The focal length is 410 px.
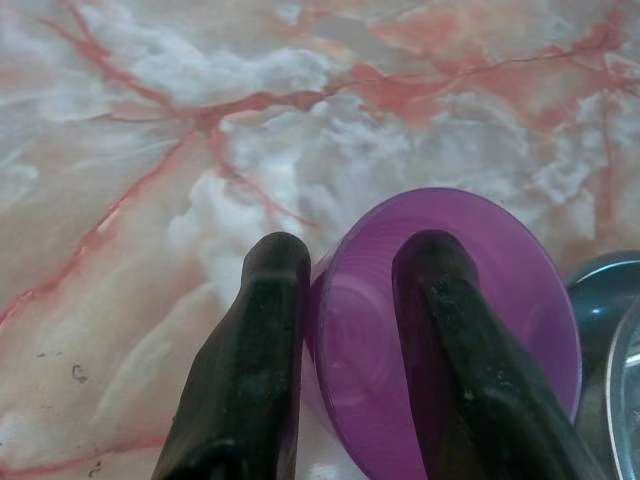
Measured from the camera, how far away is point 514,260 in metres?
0.13

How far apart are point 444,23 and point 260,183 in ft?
0.64

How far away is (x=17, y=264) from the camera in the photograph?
15.9 centimetres

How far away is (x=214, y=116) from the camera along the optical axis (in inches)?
8.20

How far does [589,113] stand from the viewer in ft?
0.94

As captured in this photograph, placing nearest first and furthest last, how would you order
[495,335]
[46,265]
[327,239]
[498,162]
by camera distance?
1. [495,335]
2. [46,265]
3. [327,239]
4. [498,162]

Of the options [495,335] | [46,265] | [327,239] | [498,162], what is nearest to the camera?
[495,335]

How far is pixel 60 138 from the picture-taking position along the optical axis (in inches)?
7.19

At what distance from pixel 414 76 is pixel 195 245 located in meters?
0.18

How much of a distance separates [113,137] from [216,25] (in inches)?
3.79

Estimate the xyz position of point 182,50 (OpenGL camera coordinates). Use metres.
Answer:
(-0.078, 0.104, -0.222)

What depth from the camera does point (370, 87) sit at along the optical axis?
0.24m

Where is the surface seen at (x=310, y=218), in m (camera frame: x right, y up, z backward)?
(-0.007, 0.010, -0.199)

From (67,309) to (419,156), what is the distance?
18.8 centimetres

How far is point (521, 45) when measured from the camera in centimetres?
30.1

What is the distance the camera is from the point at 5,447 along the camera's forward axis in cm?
13.5

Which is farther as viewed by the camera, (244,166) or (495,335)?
(244,166)

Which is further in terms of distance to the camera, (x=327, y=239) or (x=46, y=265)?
(x=327, y=239)

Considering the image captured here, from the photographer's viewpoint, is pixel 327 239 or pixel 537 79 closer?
pixel 327 239

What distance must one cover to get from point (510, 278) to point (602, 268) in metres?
0.11

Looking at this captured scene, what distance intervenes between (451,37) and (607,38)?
0.15 metres

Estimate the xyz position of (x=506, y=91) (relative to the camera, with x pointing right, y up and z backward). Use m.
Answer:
(0.125, 0.101, -0.276)

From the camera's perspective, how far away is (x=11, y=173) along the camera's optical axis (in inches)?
6.75
